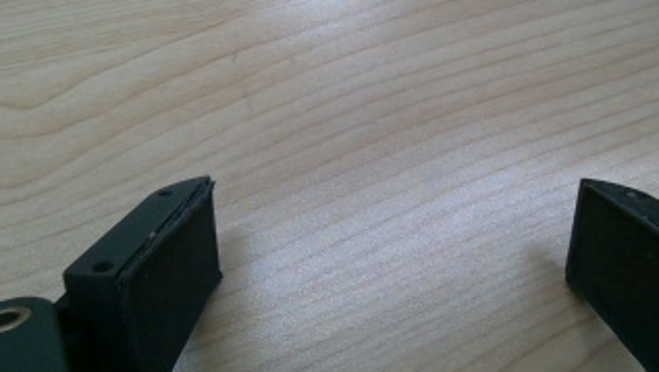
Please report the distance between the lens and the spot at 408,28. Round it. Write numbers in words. Fourteen centimetres
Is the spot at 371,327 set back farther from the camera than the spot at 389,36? No
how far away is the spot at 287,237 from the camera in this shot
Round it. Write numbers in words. Eleven centimetres
